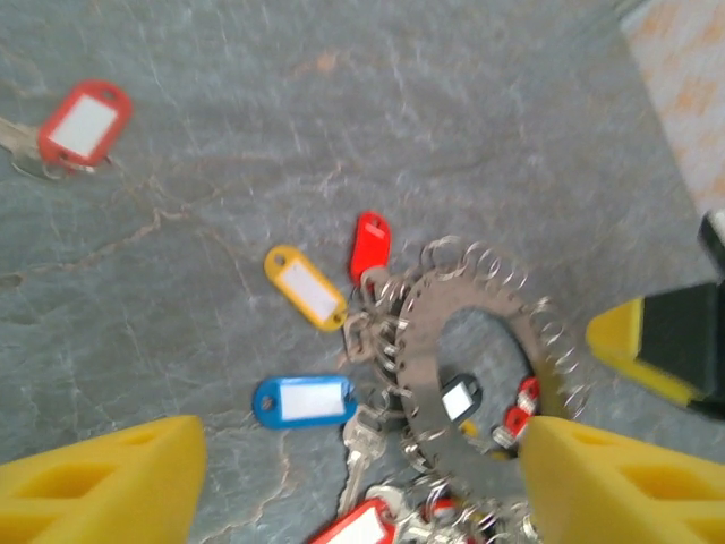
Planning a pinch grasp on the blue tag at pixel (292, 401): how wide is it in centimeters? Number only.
2.1
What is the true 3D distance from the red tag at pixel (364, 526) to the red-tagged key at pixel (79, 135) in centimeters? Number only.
19.8
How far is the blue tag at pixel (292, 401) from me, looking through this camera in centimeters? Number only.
18.9
